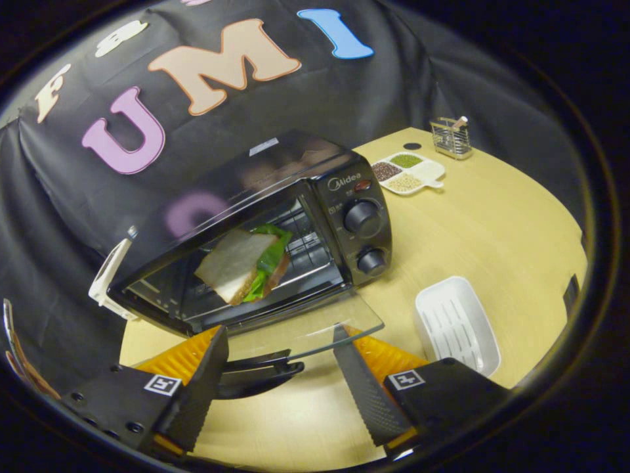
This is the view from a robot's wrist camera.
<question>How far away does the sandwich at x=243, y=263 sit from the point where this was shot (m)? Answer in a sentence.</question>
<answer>From where the picture was taken, the sandwich at x=243, y=263 is about 0.236 m away.</answer>
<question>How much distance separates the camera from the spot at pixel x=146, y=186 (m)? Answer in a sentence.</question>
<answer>The distance from the camera to the spot at pixel x=146, y=186 is 0.527 m.</answer>
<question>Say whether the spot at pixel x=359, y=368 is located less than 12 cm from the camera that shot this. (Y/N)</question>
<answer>Y</answer>
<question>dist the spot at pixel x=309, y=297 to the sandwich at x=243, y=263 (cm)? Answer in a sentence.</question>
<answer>Measured in 3D, the distance from the spot at pixel x=309, y=297 to the sandwich at x=243, y=263 is 9.3 cm.</answer>
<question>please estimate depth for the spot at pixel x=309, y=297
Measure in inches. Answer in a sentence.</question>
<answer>The range from the camera to the spot at pixel x=309, y=297 is 10.0 in.</answer>
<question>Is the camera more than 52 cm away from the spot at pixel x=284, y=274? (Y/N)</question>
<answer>N</answer>
